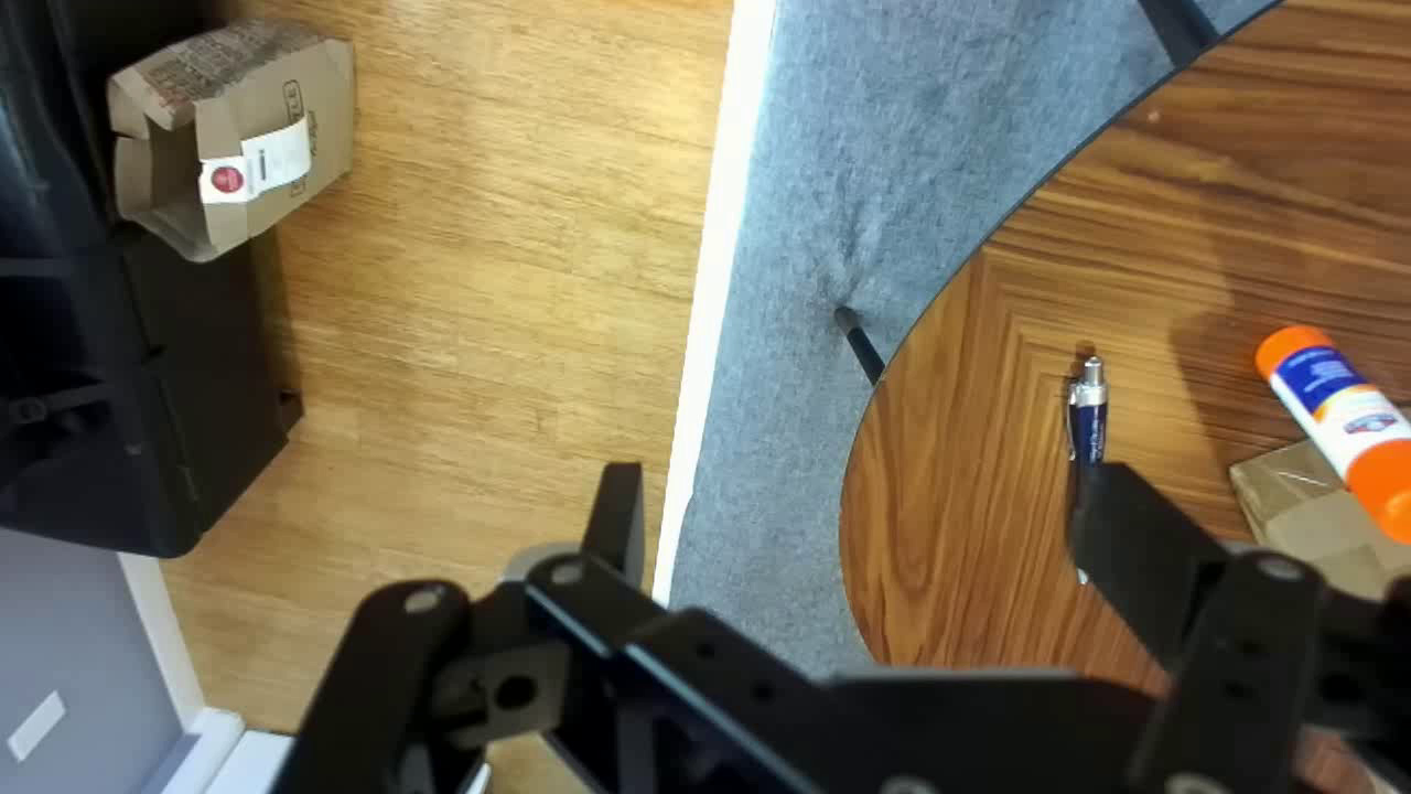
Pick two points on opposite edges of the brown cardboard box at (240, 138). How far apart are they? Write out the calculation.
True size: about 35.6 cm
Edges: (116, 149), (352, 130)
Size in pixels = sqrt((352 - 116)^2 + (149 - 130)^2) = 237 px
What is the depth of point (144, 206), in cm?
105.3
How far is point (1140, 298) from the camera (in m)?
0.34
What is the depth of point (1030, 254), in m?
0.34
